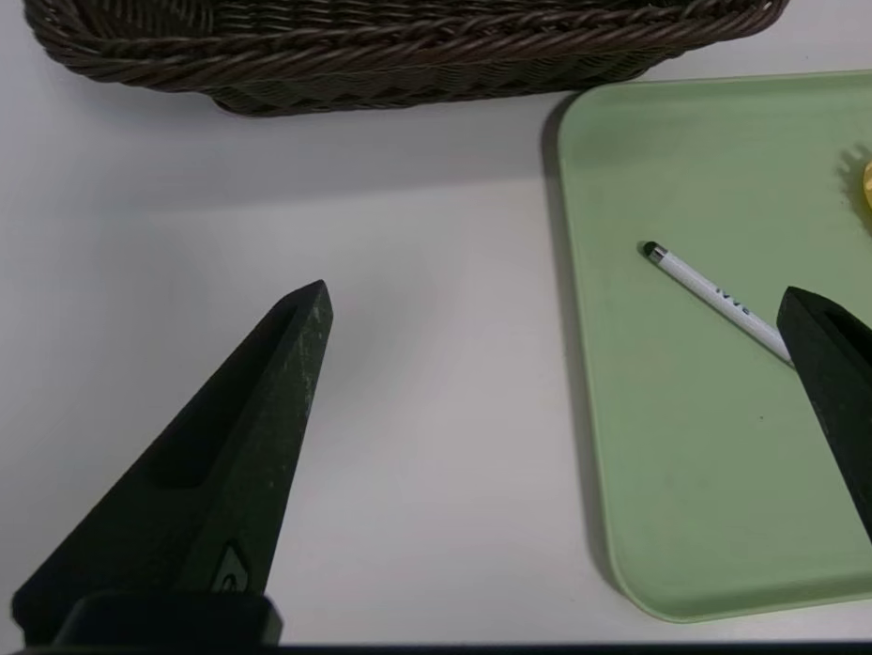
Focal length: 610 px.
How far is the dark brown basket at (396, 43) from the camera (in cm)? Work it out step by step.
Physical size ≈ 25.0 cm
Edges: (44, 47), (698, 47)
Apparent size = 698 - 44 = 654 px
Depth = focal length * physical size / apparent size = 610 * 25.0 / 654 = 23.3 cm
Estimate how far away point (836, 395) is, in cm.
10.3
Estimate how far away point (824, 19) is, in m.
0.357
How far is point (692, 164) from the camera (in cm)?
32.7
